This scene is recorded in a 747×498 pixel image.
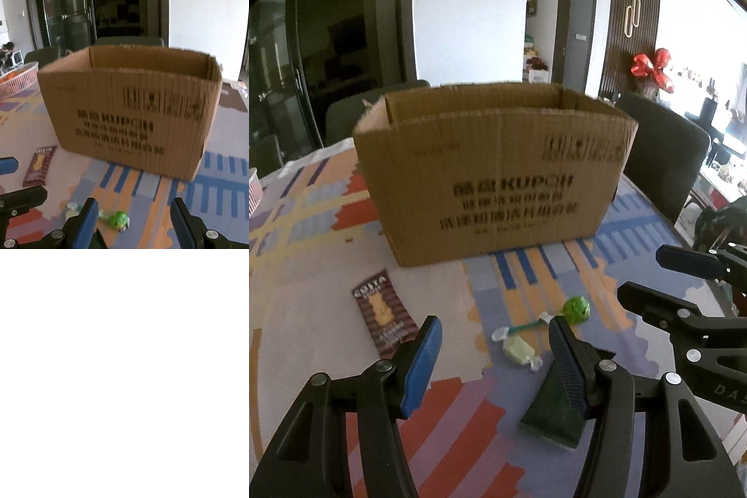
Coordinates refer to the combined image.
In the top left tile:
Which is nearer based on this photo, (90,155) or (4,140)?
(90,155)

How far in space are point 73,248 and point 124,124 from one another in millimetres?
155

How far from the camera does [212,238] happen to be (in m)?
0.059

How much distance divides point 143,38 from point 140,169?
695mm

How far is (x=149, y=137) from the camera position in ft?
0.653

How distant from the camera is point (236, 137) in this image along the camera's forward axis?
29.3 centimetres

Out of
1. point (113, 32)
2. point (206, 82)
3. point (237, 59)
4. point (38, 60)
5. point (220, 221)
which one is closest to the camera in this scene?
point (206, 82)

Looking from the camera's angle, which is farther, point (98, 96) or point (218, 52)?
point (218, 52)

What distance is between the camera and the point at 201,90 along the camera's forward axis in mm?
140

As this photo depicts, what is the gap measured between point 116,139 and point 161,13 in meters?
1.337

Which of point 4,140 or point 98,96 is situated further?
point 4,140

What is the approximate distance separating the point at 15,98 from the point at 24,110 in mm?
169

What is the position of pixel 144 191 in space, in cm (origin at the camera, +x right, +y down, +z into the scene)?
(2.8, 9.2, 22.1)

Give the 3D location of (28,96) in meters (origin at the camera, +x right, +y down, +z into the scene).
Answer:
(-0.353, -0.116, 0.558)

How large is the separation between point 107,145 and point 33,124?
26.1cm

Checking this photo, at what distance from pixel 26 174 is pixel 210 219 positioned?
0.975 feet

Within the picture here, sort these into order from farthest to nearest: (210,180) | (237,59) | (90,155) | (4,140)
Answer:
(237,59)
(4,140)
(90,155)
(210,180)

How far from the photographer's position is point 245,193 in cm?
19.4

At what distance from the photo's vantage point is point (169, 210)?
0.194m

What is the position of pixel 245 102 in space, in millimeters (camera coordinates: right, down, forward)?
(353, -83, 415)

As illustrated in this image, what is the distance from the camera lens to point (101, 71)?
6.74 inches

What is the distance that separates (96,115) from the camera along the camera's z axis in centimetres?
21.3

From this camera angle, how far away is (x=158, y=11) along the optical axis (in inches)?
48.36
